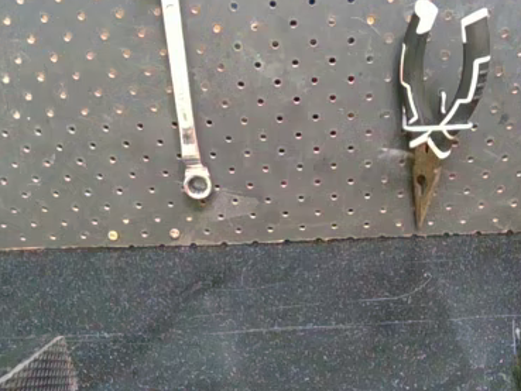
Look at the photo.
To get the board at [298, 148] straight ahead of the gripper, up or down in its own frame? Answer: down
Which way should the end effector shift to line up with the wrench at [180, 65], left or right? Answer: left
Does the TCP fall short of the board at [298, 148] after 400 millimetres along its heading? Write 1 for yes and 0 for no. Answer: 0
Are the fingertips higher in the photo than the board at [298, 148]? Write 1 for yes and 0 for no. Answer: 0
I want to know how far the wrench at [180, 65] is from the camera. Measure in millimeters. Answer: 307
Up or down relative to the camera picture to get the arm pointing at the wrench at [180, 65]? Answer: up
